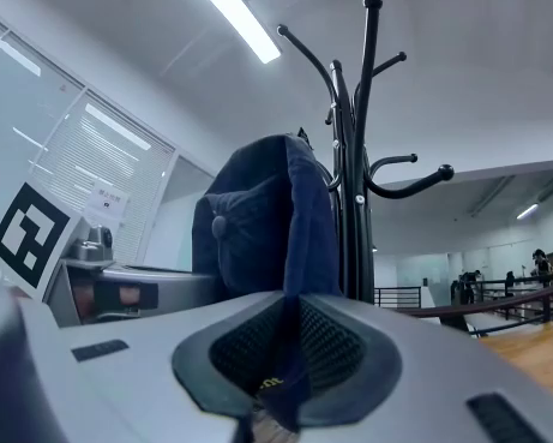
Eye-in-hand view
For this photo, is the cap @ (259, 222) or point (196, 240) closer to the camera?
It's the cap @ (259, 222).
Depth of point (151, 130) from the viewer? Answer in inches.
Roughly 57.7 in from the viewpoint.
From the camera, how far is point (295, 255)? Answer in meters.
0.110 m.
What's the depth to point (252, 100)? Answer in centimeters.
Estimated at 200.9 cm.
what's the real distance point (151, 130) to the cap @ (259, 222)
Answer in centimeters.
200.4 cm
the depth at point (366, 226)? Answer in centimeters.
Looks like 20.9 cm.
